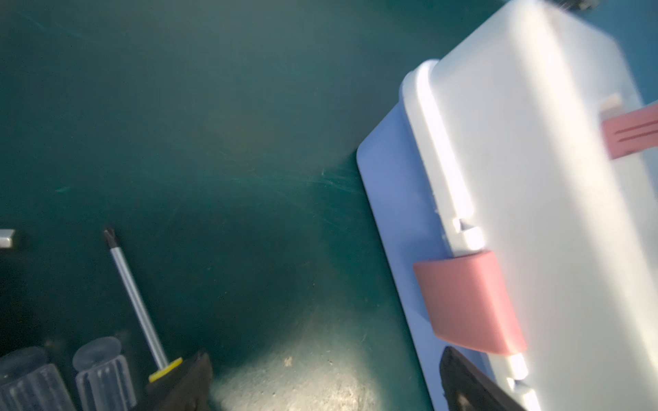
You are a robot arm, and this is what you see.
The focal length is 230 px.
1. Give the horizontal offset in the image from the fingertips to the pink-red latch at column 466, row 302. Measure in cm.
7 centimeters right
2. If the hand keeps moving straight where it points, how far until the fingertips are level with the pink-red latch at column 466, row 302? Measure in cm.
approximately 2 centimeters
3. For the next grasp on the screwdriver at column 135, row 302, shift left or shift right?
left
